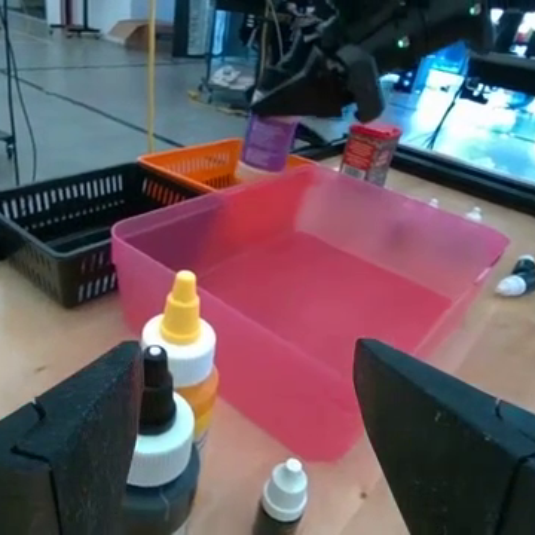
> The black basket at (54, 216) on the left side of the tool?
Yes
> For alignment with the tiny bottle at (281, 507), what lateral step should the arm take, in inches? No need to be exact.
Right by 1 inch
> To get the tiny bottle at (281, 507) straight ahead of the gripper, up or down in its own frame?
Down
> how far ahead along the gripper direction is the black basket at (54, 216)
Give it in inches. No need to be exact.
12 inches
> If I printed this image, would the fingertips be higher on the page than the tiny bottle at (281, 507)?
Yes
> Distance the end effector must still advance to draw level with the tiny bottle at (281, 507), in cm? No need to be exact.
5 centimeters
